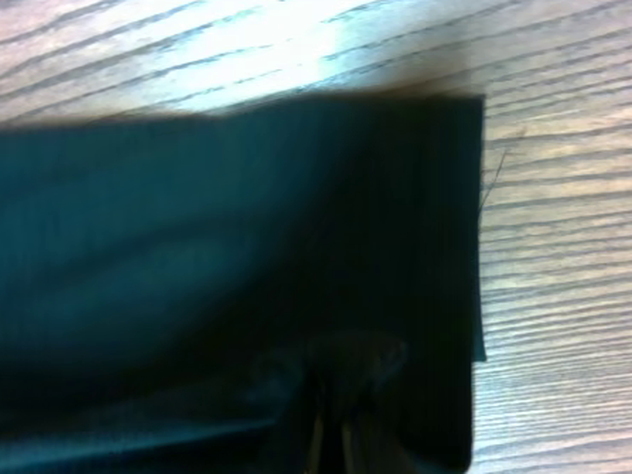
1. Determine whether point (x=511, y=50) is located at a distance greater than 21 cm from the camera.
no
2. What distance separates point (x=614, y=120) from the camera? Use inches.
The depth is 6.4 in.
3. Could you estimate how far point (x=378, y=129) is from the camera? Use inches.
Looks like 6.7 in.
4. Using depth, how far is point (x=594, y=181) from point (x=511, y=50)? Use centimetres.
My estimate is 6.2 cm.
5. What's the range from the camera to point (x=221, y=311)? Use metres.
Looks like 0.203 m.
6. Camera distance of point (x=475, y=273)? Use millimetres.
Maybe 191 mm.
